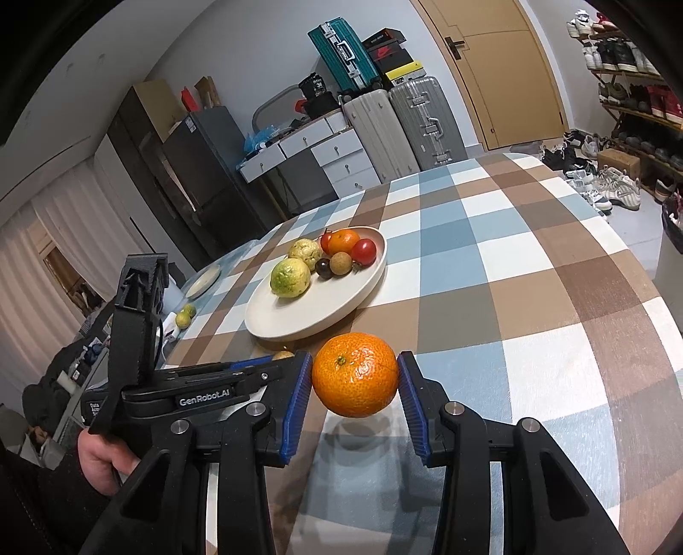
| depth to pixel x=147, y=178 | 226 centimetres. |
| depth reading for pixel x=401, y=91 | 140 centimetres. |
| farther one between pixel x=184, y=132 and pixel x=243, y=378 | Pixel x=184, y=132. |
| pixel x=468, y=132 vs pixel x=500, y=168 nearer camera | Pixel x=500, y=168. |
